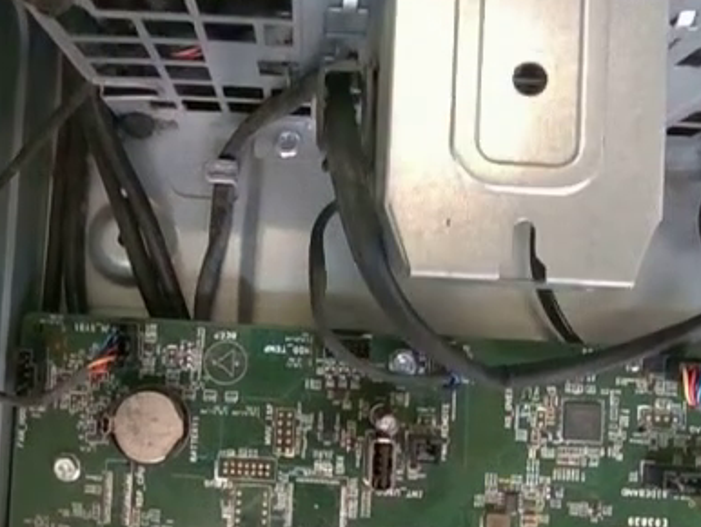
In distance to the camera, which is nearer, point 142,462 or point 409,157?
point 409,157

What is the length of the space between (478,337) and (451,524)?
0.182 ft

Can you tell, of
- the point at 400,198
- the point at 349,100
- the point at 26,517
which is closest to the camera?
the point at 400,198

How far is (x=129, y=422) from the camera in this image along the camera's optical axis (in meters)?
0.193

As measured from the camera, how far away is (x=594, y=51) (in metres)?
0.133

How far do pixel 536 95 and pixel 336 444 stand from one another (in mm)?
114

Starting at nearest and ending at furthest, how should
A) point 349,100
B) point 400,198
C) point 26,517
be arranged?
point 400,198 < point 349,100 < point 26,517

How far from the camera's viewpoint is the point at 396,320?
15.3 centimetres

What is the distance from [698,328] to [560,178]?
0.315 feet

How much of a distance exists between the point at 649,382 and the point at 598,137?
0.106m

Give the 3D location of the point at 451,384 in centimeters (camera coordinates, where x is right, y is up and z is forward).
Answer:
(2.8, -3.5, 20.7)

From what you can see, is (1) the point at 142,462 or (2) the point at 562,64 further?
(1) the point at 142,462

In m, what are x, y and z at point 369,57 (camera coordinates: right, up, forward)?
(0.004, 0.042, 0.152)

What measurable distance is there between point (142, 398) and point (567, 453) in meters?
0.121

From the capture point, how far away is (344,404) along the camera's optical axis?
205mm

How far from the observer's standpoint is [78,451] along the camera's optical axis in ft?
0.648

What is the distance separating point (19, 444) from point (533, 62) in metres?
0.167

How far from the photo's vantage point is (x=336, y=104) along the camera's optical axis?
14.8 centimetres

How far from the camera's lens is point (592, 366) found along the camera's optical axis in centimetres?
20.3

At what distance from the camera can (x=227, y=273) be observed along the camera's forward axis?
221 mm

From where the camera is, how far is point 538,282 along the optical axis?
0.426ft

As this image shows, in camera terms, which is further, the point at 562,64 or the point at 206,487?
the point at 206,487

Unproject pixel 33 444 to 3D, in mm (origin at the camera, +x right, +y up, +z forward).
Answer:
(-91, -52, 197)
